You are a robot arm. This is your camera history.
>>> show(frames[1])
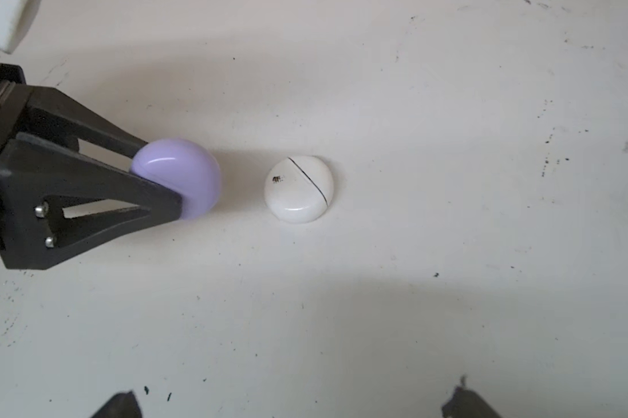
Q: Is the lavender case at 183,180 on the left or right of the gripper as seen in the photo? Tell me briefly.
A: I'd say left.
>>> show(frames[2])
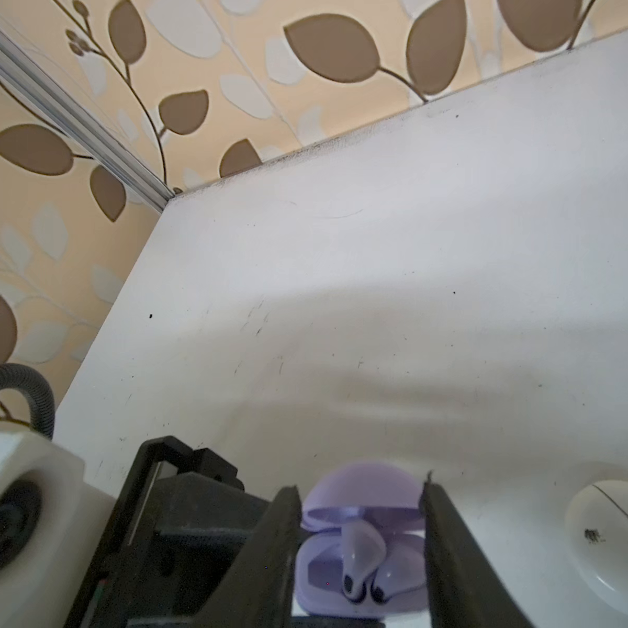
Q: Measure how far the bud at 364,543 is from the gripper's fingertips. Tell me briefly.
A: 2.3 cm from the fingertips.
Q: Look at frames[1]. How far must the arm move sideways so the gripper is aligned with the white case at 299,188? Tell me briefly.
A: Something like 0.7 cm right.
